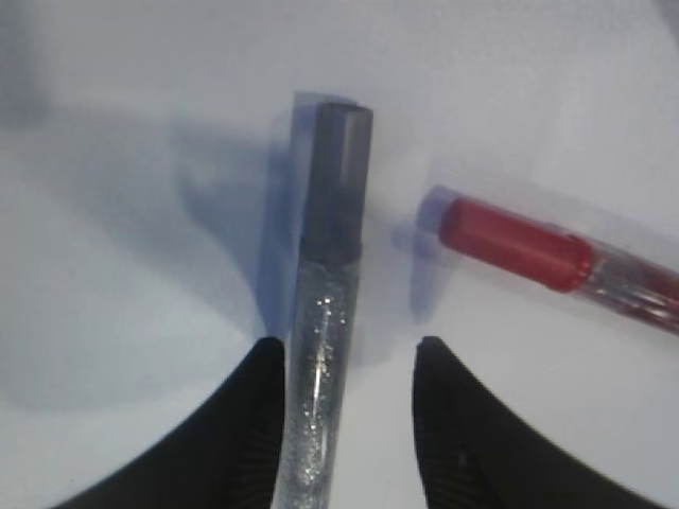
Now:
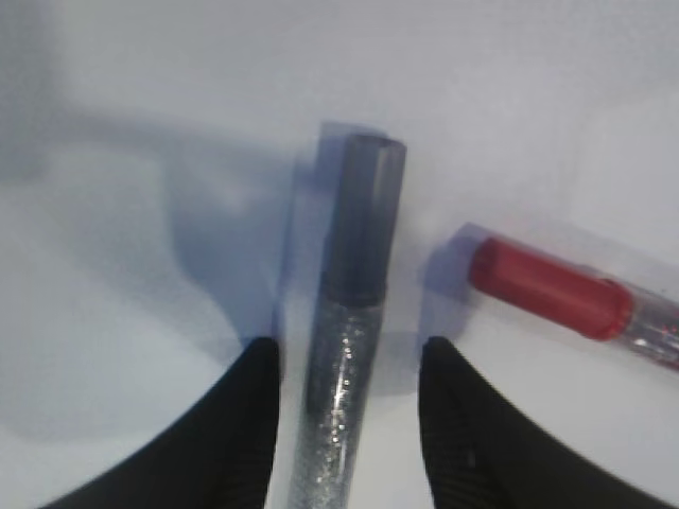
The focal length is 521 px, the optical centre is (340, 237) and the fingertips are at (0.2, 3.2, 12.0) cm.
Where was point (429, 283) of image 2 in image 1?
[403, 244]
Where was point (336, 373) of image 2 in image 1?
[317, 339]
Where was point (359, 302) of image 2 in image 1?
[335, 261]
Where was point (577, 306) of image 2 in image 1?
[541, 260]
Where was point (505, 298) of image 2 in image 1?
[474, 254]
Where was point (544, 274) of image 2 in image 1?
[509, 229]
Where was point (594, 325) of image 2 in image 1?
[558, 276]
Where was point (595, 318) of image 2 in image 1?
[558, 270]
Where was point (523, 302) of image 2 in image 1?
[491, 258]
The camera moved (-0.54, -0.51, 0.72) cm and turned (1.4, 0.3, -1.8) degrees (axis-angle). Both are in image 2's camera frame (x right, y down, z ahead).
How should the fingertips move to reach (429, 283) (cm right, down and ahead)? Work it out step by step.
In image 1: (403, 244)
Lens distortion: small
With the camera's turn undone = (403, 244) rotated by (-1.4, -0.3, 1.8) degrees = (400, 259)
Disparity in x = 400 - 429 = -29 px
Pixels from centre = 400 - 340 = 60 px
Depth = (focal length * move right - pixels from centre * move ahead) / disparity = (521 * (-0.54) - 60 * 0.72) / (-29) = (-281.34 - 43.2) / (-29) = -324.54 / (-29) = 11.2 cm
Right of the camera = (x - centre x) * depth / focal length = (429 - 340) * 11.2 / 521 = 1.9 cm
Down from the camera = (y - centre y) * depth / focal length = (283 - 237) * 11.2 / 521 = 1.0 cm
From the fingertips = (right, down, depth) - fingertips = (1.9, 1.0, 11.2) - (0.2, 3.2, 12.0) = (1.7, -2.2, -0.8) cm
Is that point where the fingertips would close? no
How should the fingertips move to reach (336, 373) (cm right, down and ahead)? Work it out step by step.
In image 1: (317, 339)
Lens distortion: small
With the camera's turn undone = (317, 339) rotated by (-1.4, -0.3, 1.8) degrees = (311, 351)
Disparity in x = 311 - 336 = -25 px
Pixels from centre = 311 - 340 = -29 px
Depth = (focal length * move right - pixels from centre * move ahead) / disparity = (521 * (-0.54) - (-29) * 0.72) / (-25) = (-281.34 - (-20.88)) / (-25) = -260.46 / (-25) = 10.4 cm
Right of the camera = (x - centre x) * depth / focal length = (336 - 340) * 10.4 / 521 = -0.1 cm
Down from the camera = (y - centre y) * depth / focal length = (373 - 237) * 10.4 / 521 = 2.7 cm
From the fingertips = (right, down, depth) - fingertips = (-0.1, 2.7, 10.4) - (0.2, 3.2, 12.0) = (-0.3, -0.5, -1.6) cm
Is that point where the fingertips would close? maybe
